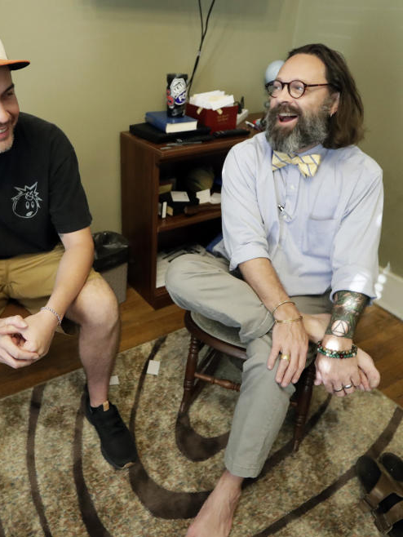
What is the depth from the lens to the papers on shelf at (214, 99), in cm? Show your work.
Edge pixels: (188, 103), (233, 95)
Physical span across the view ~ 20.8 cm
Span in the image = sqrt((233 - 188)**2 + (103 - 95)**2) = 46 px
Focal length ~ 460 px
Distance from the camera = focal length * physical span / span in the image = 460 * 20.8 / 46 = 208.0 cm
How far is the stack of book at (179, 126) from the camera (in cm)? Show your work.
Edge pixels: (129, 128), (209, 128)
Physical span across the view ~ 35.1 cm
Span in the image = 209 - 129 = 80 px
Distance from the camera = focal length * physical span / span in the image = 460 * 35.1 / 80 = 201.8 cm
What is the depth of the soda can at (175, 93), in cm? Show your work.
Edge pixels: (176, 73), (176, 118)
Physical span across the view ~ 19.2 cm
Span in the image = 118 - 73 = 45 px
Distance from the camera = focal length * physical span / span in the image = 460 * 19.2 / 45 = 196.3 cm
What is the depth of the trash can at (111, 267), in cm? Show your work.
Edge pixels: (118, 232), (118, 304)
Physical span across the view ~ 33.8 cm
Span in the image = 304 - 232 = 72 px
Distance from the camera = focal length * physical span / span in the image = 460 * 33.8 / 72 = 215.9 cm
